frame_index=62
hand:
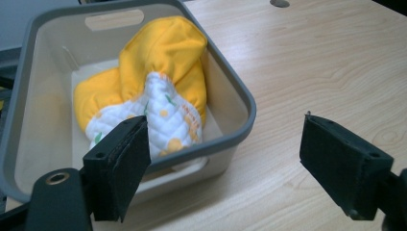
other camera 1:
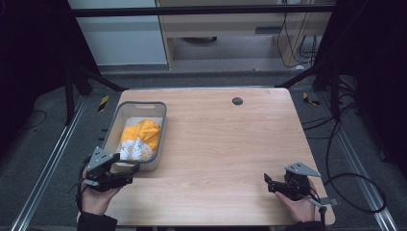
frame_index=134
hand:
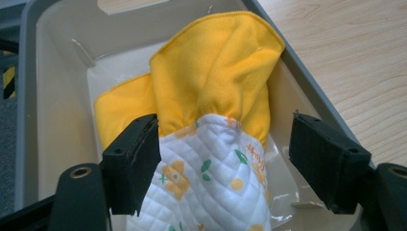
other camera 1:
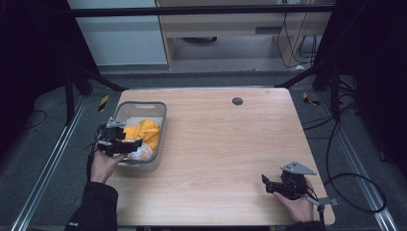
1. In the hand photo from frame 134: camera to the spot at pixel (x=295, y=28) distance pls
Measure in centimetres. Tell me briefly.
Roughly 29.4 cm from the viewpoint.
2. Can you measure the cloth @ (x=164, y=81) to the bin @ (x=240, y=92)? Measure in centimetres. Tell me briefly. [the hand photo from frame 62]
Somewhere around 7.2 cm.
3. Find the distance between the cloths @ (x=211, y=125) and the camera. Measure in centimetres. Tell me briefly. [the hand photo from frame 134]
13.1 cm.
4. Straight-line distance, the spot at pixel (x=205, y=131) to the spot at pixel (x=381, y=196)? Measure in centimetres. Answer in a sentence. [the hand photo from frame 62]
The distance is about 20.7 cm.
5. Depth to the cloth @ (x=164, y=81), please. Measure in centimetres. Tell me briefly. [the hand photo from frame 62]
Somewhere near 19.4 cm.
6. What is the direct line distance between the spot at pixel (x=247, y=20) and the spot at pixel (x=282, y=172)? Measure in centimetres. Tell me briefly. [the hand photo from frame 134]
14.2 cm
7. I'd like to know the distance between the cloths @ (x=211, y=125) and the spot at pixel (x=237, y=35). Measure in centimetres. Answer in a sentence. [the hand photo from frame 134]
It's about 6.2 cm.
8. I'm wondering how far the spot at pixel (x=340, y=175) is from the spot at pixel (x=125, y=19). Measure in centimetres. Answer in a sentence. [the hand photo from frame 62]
I'd say 39.0 cm.
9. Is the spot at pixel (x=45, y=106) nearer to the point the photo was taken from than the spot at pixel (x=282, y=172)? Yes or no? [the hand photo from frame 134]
Yes.
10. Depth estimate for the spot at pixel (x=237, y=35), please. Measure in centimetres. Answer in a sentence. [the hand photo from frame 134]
I'd estimate 13.9 cm.
